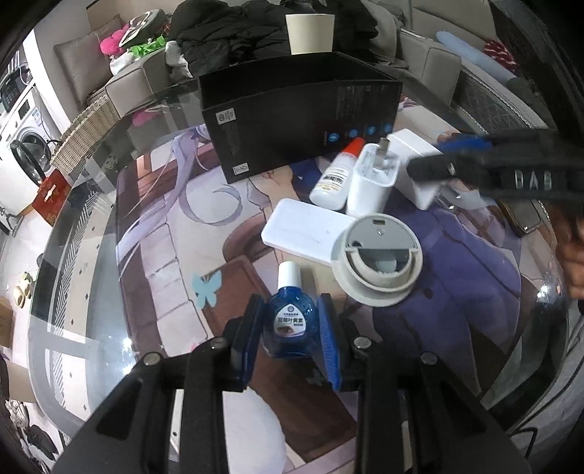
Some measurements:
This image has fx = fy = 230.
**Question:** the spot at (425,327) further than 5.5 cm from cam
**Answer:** yes

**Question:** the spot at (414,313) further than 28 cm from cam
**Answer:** no

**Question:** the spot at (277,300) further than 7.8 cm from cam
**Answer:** yes

